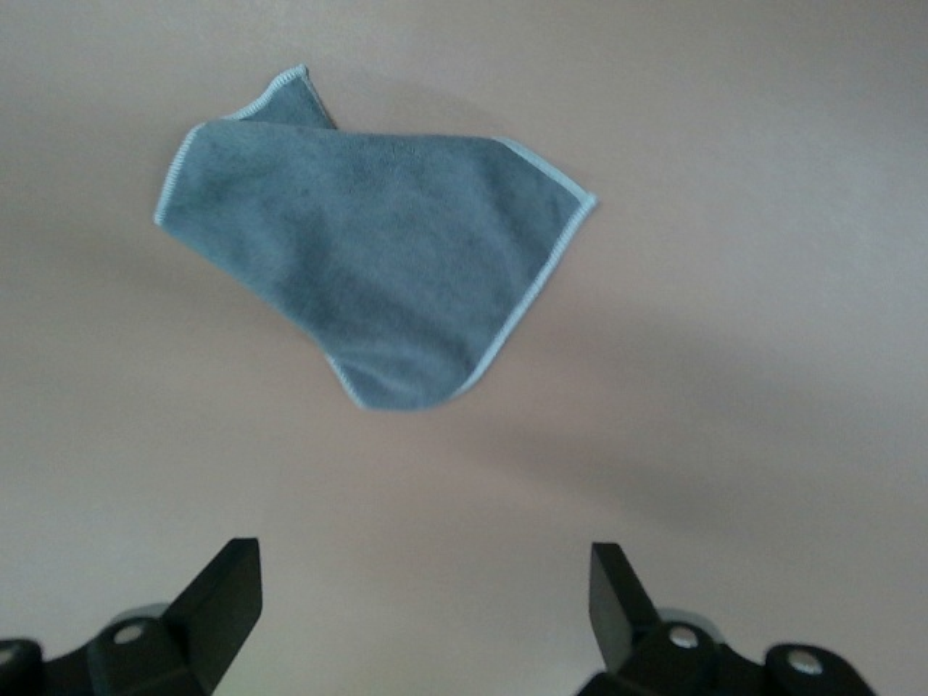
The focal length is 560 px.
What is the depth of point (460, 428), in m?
0.421
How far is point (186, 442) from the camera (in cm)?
43.2
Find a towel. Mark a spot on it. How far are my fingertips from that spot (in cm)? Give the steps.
Where the fingertips would meet: at (430, 554), depth ≈ 16.4 cm
Towel: at (408, 250), depth ≈ 37.8 cm
Ahead = object depth - fingertip depth = 37.8 - 16.4 = 21.4 cm
Right of the fingertips ≈ -2.9 cm
Down from the fingertips ≈ -12.7 cm
Distance = √(ahead² + right² + down²) = √(21.4² + (-2.9)² + (-12.7)²) = 25.1 cm
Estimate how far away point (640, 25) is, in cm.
33.4
